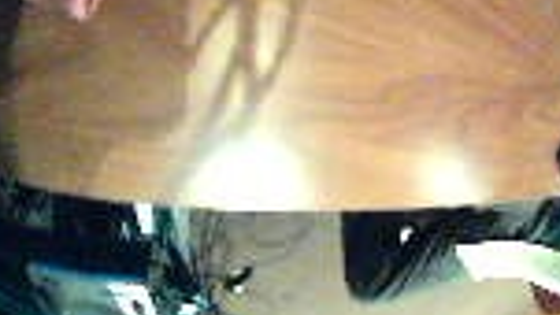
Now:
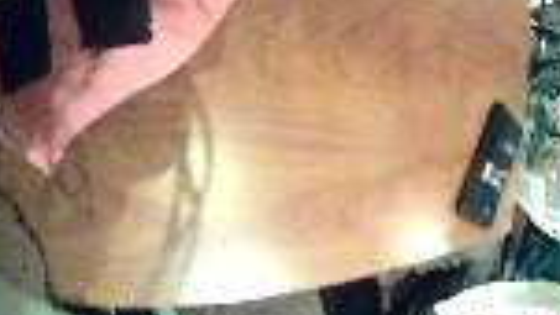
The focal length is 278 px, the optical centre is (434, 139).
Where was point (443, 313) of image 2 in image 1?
[463, 254]
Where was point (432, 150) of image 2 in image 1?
[558, 75]
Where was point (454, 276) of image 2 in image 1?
[483, 219]
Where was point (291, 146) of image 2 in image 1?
[433, 4]
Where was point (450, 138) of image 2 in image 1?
out of view
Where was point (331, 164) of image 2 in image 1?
[470, 50]
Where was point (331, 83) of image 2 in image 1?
out of view
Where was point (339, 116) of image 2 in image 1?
out of view
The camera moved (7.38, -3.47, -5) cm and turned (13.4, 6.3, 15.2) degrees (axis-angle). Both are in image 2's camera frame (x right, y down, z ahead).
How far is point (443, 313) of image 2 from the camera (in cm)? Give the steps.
Same point in image 1: (463, 254)
Lens distortion: too large to triangulate
Depth by eye ≈ 64.4 cm
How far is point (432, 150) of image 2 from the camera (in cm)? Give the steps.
Same point in image 1: (558, 75)
Lens distortion: too large to triangulate
Depth by eye ≈ 28.4 cm
